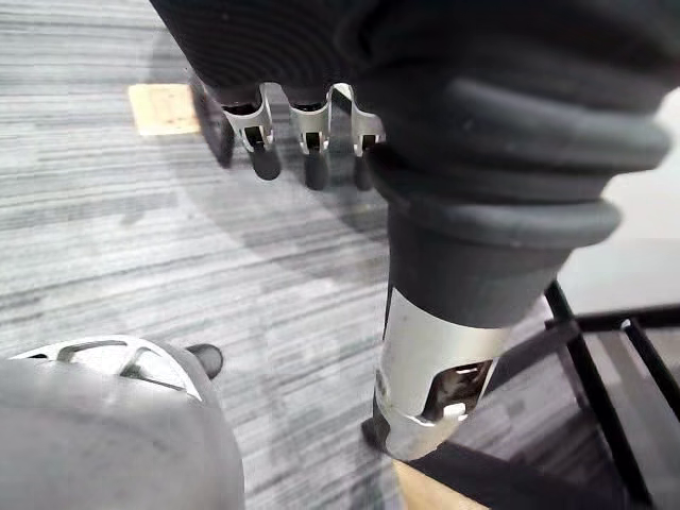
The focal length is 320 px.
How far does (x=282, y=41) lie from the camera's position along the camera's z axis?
0.072 meters

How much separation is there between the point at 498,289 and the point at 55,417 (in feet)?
0.687

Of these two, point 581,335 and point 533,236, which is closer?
point 533,236

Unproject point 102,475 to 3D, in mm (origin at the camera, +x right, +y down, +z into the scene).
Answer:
(-113, 96, 146)

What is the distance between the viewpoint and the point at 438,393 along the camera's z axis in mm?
92

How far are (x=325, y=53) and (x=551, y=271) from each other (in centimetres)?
6.9

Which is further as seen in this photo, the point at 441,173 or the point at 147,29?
the point at 147,29

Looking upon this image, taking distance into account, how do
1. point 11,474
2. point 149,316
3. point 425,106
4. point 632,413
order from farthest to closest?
point 632,413 → point 149,316 → point 11,474 → point 425,106

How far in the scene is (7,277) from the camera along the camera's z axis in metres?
0.483

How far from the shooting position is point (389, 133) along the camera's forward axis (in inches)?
2.57

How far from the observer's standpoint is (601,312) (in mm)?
749

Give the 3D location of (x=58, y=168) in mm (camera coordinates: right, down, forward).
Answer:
(-491, -163, 544)

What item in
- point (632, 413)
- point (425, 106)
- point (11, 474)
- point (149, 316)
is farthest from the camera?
point (632, 413)

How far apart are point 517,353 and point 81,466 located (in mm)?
762

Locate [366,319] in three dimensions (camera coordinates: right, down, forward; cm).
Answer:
(3.6, 11.4, 66.8)

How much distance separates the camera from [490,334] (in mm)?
79

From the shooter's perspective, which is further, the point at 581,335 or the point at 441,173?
the point at 581,335

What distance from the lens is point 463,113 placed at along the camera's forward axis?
0.169 ft

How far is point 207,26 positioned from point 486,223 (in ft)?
0.244

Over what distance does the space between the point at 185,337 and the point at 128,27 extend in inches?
25.21

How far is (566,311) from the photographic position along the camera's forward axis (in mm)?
848

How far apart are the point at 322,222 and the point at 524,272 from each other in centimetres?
63.6

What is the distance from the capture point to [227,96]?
104 millimetres
